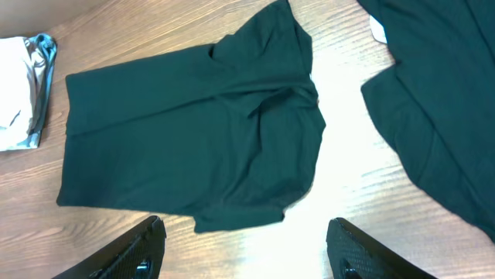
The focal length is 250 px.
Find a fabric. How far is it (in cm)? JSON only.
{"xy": [196, 123], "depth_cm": 50.9}
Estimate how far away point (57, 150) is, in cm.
62.8
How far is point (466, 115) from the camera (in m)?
0.35
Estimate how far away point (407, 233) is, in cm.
37.1
